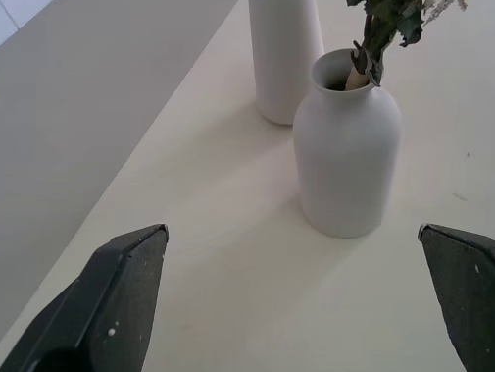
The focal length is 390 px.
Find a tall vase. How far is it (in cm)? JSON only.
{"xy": [287, 44], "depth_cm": 34.8}
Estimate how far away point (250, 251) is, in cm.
33.8
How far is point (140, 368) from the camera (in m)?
0.081
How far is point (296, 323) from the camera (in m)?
0.296
